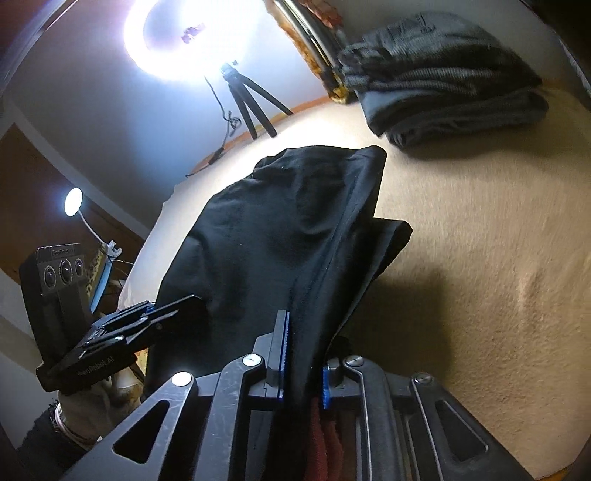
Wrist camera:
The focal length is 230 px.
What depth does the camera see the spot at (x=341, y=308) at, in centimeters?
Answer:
Approx. 9.4 cm
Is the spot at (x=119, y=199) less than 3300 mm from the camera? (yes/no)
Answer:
Yes
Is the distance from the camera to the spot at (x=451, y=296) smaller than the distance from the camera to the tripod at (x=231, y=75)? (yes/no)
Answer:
Yes
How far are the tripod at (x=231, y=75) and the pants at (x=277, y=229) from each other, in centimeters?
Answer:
Approx. 41.9 cm
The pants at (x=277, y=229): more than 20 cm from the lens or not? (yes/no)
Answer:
No
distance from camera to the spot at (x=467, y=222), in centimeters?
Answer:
Approx. 14.1 cm
